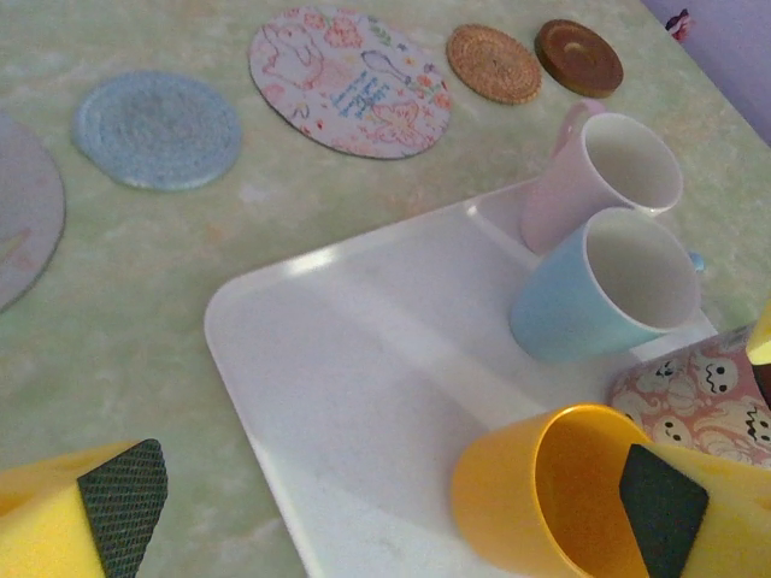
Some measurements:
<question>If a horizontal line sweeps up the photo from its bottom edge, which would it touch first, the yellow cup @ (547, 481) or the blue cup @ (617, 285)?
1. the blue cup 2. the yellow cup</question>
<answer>2.</answer>
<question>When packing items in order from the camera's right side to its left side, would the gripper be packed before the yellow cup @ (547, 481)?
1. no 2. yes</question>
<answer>1.</answer>
